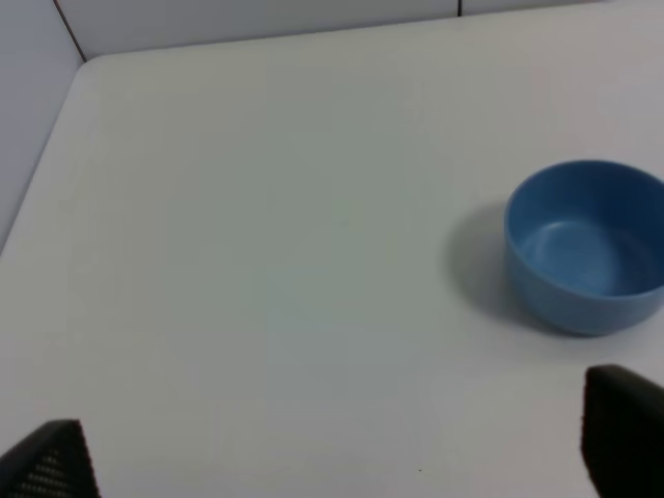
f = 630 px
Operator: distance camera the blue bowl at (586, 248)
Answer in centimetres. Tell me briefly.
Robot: Around 44.5 centimetres.
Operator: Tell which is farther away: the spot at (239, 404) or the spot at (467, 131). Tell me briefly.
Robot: The farther one is the spot at (467, 131).
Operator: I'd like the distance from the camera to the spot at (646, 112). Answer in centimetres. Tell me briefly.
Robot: The camera is 55.0 centimetres from the spot at (646, 112).
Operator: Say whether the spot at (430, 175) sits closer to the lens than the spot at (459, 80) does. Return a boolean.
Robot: True
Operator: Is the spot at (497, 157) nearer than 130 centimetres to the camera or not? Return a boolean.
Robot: True
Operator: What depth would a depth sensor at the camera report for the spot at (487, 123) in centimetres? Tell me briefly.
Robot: I'd estimate 55.8 centimetres.
